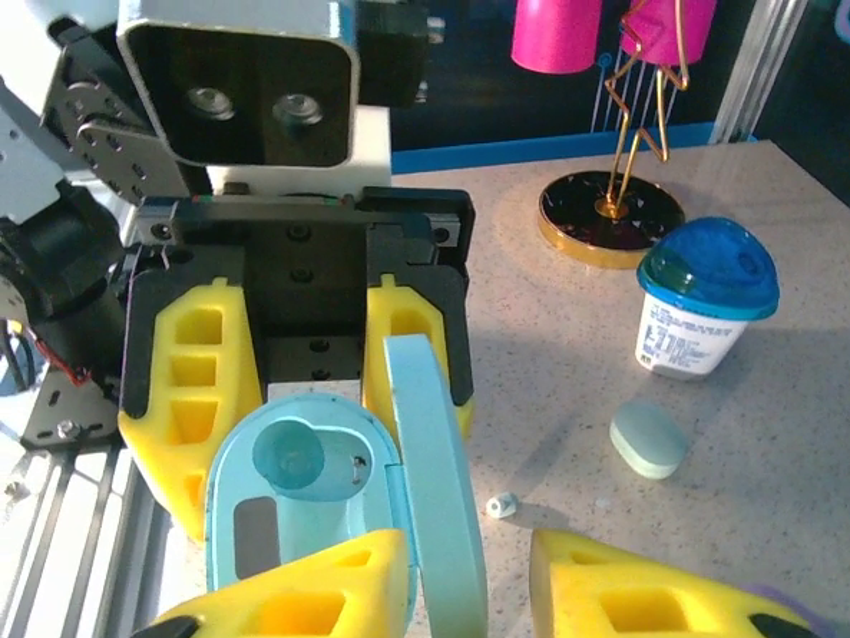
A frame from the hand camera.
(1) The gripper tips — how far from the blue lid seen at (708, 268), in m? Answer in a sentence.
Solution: Measured from the fingertips, the blue lid seen at (708, 268) is 0.369 meters away.
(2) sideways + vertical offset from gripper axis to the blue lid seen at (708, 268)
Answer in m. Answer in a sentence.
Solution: It's 0.176 meters right and 0.054 meters down in the gripper's frame.
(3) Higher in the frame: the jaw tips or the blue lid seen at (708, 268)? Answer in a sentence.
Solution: The blue lid seen at (708, 268) is higher in the frame.
